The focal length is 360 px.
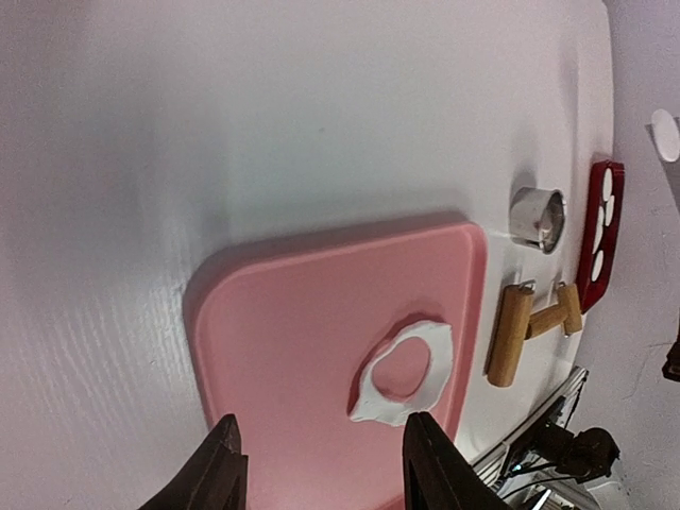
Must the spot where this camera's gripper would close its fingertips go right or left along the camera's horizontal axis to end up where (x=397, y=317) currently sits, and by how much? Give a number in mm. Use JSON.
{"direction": "right", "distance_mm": 45}

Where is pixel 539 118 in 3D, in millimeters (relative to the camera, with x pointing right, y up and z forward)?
(208, 129, 304)

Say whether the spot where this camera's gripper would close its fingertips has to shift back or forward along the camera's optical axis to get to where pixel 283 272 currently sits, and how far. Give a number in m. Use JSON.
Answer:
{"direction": "forward", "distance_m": 0.093}

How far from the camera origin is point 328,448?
9.33 inches

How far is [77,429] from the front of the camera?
0.139 metres

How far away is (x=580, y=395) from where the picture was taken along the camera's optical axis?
1.947 feet

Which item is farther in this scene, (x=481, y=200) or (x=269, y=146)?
(x=481, y=200)

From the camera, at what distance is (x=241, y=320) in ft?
0.586

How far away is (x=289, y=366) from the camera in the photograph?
0.661 ft

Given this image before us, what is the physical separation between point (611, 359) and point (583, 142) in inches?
17.34

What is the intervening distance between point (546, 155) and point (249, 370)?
13.57 inches

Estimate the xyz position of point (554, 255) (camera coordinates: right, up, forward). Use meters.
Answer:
(0.272, -0.009, 0.384)

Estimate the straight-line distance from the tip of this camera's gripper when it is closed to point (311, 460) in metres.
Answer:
0.172

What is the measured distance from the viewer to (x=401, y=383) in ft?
0.863

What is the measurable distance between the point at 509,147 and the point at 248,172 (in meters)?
0.231

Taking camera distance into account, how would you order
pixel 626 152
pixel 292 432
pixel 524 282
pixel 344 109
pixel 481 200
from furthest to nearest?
1. pixel 626 152
2. pixel 524 282
3. pixel 481 200
4. pixel 292 432
5. pixel 344 109

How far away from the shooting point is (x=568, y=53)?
1.077 feet

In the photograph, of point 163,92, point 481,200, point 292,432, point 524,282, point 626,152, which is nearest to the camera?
point 163,92

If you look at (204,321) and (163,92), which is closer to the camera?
(163,92)

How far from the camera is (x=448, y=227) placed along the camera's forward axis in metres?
0.246

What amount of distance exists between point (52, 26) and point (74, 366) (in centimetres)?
15.3

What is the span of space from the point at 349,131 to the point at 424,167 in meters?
0.064

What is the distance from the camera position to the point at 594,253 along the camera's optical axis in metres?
0.472

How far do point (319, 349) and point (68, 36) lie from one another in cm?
20.9

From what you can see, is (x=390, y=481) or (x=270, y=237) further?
(x=390, y=481)

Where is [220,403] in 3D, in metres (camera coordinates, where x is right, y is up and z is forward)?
(-0.061, -0.085, 0.182)

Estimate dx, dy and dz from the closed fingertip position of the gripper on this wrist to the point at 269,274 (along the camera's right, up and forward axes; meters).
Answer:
(-0.032, 0.038, 0.089)
